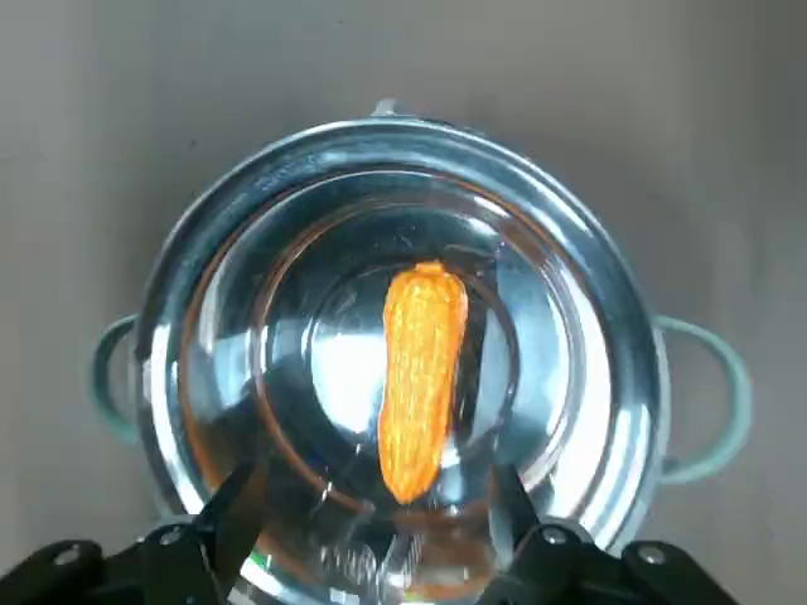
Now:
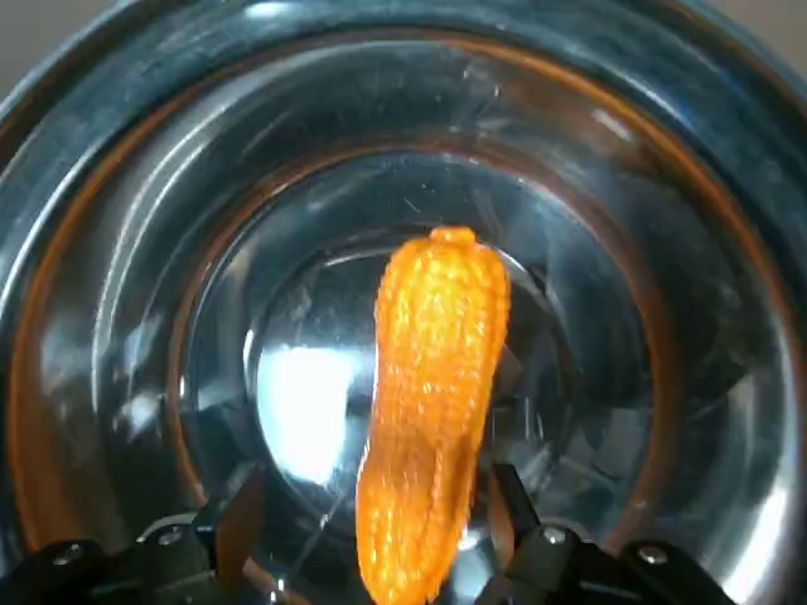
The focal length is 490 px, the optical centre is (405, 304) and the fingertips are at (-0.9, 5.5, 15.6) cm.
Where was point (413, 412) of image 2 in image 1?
[407, 379]
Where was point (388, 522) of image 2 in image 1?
[397, 444]
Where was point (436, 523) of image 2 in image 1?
[425, 442]
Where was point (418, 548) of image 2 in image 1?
[415, 457]
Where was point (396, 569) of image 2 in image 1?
[403, 470]
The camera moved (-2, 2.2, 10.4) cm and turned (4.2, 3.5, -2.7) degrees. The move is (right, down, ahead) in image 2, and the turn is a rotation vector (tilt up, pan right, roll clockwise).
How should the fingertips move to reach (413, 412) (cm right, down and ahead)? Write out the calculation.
Same point in image 1: (407, 379)
Lens distortion: small
Corrected for the turn = (407, 379) rotated by (-4.2, -3.5, 2.7) degrees = (372, 416)
Shift in x = 372 − 413 = -41 px
Pixels from centre = 372 − 405 = -33 px
Depth = (focal length × move right − pixels from centre × move ahead) / shift = (490 × (-2) − (-33) × 10.4) / (-41) = (-980 − (-343.2)) / (-41) = -636.8 / (-41) = 15.5 cm
Right of the camera = (x − centre x) × depth / focal length = (413 − 405) × 15.5 / 490 = 0.3 cm
Down from the camera = (y − centre y) × depth / focal length = (412 − 304) × 15.5 / 490 = 3.4 cm
From the fingertips = (right, down, depth) − fingertips = (0.3, 3.4, 15.5) − (-0.9, 5.5, 15.6) = (1.2, -2.1, -0.1) cm
If I closed now, would that point be between the fingertips? no
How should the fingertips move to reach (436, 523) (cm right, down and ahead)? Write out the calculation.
Same point in image 1: (425, 442)
Lens distortion: small
Corrected for the turn = (425, 442) rotated by (-4.2, -3.5, 2.7) degrees = (388, 482)
Shift in x = 388 − 436 = -48 px
Pixels from centre = 388 − 405 = -17 px
Depth = (focal length × move right − pixels from centre × move ahead) / shift = (490 × (-2) − (-17) × 10.4) / (-48) = (-980 − (-176.8)) / (-48) = -803.2 / (-48) = 16.7 cm
Right of the camera = (x − centre x) × depth / focal length = (436 − 405) × 16.7 / 490 = 1.1 cm
Down from the camera = (y − centre y) × depth / focal length = (523 − 304) × 16.7 / 490 = 7.5 cm
From the fingertips = (right, down, depth) − fingertips = (1.1, 7.5, 16.7) − (-0.9, 5.5, 15.6) = (2.0, 2.0, 1.1) cm
If I closed now, would that point be between the fingertips? no
